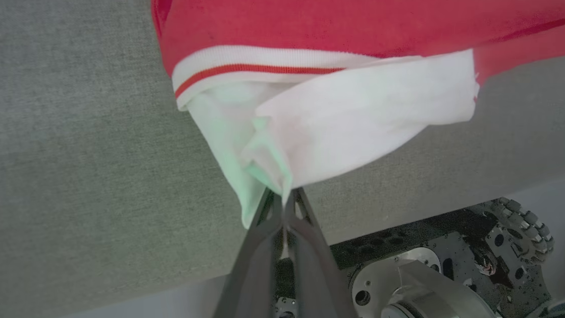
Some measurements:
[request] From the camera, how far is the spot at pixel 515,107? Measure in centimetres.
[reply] 18.3cm
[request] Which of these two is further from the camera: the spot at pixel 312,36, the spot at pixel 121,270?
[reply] The spot at pixel 121,270
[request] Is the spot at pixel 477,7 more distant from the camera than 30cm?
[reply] No
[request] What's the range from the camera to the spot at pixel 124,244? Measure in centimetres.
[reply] 16.2cm
